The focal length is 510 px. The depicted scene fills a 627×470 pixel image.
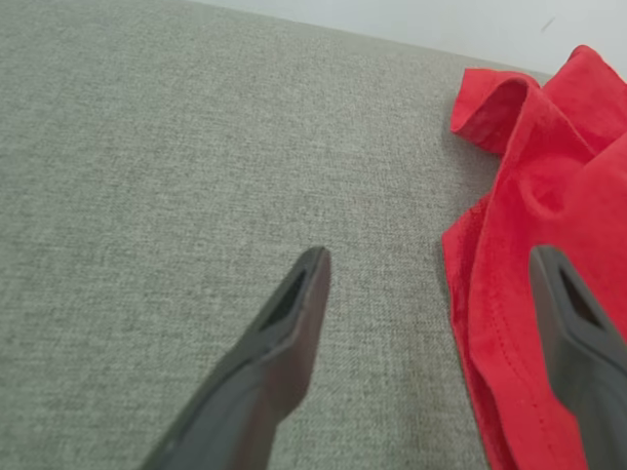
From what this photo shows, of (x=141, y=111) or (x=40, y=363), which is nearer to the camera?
(x=40, y=363)

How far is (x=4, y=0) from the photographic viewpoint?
0.282 m

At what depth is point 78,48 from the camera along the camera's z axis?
0.246 metres

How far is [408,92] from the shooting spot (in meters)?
0.262

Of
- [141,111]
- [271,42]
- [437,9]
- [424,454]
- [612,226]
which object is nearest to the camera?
[424,454]

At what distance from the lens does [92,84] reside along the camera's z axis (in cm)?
22.2

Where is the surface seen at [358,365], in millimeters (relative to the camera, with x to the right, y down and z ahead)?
(12, 36, 141)

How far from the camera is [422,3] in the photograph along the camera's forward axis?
473mm

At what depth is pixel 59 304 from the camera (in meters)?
0.147

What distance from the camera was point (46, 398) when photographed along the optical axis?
130 millimetres

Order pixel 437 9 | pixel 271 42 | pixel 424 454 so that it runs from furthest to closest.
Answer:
pixel 437 9 > pixel 271 42 > pixel 424 454

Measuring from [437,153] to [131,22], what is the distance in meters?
0.177

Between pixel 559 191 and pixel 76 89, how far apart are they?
0.640 ft

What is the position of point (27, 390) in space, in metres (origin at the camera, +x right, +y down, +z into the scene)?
(-0.065, 0.036, 0.131)

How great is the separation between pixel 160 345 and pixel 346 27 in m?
0.426

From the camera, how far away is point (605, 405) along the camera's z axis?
6.4 cm

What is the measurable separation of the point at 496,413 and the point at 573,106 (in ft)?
0.567

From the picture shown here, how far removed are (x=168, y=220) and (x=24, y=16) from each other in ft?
0.550

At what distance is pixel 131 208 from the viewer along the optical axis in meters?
0.173

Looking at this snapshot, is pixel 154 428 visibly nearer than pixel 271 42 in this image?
Yes

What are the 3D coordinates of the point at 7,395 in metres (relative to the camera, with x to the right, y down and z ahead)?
(-0.069, 0.037, 0.130)

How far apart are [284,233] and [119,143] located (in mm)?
71

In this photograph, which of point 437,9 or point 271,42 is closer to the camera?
point 271,42
